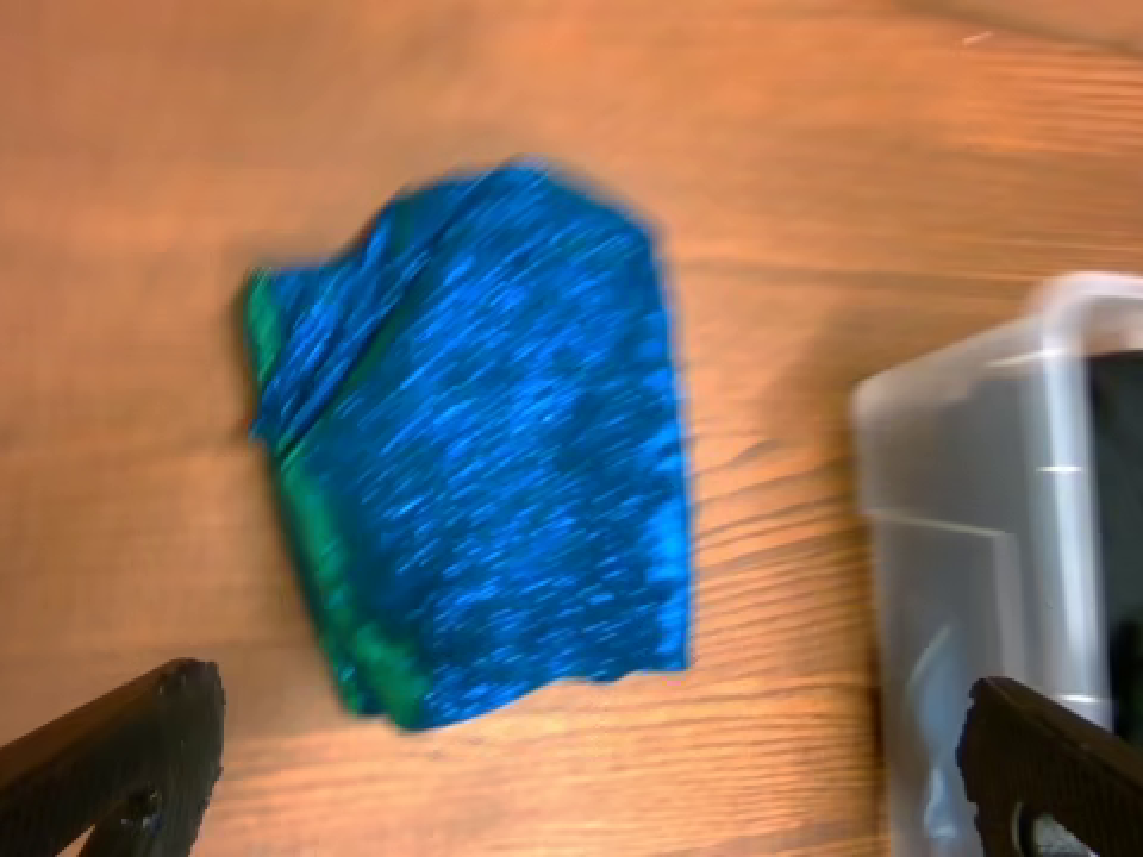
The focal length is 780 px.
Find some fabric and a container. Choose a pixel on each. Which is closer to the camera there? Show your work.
Fabric: pixel (467, 427), depth ≈ 27.7 cm
Container: pixel (979, 510), depth ≈ 31.7 cm
Compare the depths: 27.7 < 31.7
Closer: fabric
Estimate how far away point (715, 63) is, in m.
0.400
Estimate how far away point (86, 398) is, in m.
0.299
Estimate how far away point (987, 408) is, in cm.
30.9
